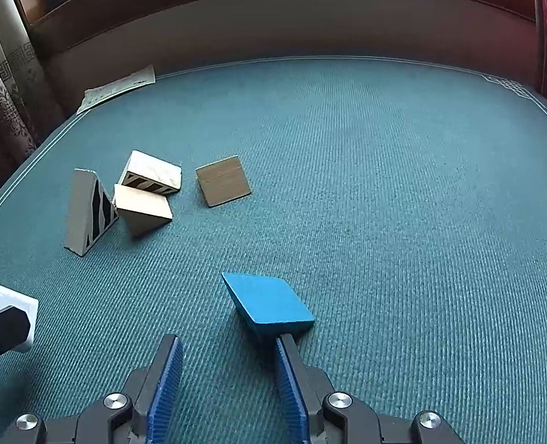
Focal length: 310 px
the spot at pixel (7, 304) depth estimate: 10.4 cm
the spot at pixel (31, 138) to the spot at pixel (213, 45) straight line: 48.1 cm
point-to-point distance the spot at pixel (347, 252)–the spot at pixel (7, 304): 17.7 cm
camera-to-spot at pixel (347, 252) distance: 15.9 cm
